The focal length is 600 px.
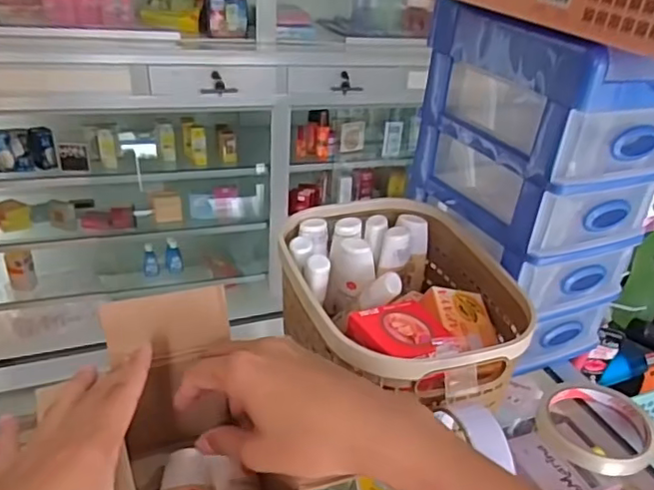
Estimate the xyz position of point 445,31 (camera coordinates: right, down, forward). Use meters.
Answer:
(0.096, -0.167, 0.505)

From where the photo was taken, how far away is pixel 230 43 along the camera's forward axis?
5.958 feet

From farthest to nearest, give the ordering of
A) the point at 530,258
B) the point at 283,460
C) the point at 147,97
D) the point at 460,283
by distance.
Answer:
the point at 147,97
the point at 460,283
the point at 530,258
the point at 283,460

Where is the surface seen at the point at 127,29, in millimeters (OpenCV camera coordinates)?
(-520, -552, 1700)

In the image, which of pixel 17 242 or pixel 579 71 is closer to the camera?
pixel 579 71

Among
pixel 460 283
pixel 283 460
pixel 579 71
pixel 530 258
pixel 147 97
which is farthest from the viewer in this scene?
pixel 147 97

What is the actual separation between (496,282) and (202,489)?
0.880ft

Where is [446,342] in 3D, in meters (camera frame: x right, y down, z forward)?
(0.082, 0.067, 0.398)

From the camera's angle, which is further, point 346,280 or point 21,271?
point 21,271

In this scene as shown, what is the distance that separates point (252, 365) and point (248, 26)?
1642 mm

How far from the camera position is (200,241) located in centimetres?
213.5

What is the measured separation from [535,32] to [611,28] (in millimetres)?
68

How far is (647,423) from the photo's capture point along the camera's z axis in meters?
0.451

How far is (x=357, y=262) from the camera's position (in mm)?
505

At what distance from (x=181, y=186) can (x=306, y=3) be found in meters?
0.736

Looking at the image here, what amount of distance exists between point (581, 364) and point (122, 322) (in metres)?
0.519

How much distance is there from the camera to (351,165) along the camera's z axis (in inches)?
78.00

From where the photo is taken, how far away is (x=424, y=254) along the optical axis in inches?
21.66

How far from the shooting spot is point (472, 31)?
1.592 feet

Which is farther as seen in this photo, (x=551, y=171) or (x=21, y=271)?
(x=21, y=271)

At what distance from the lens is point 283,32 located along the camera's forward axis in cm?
190.5

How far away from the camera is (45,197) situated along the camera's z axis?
5.572ft

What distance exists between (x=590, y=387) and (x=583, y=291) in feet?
0.275
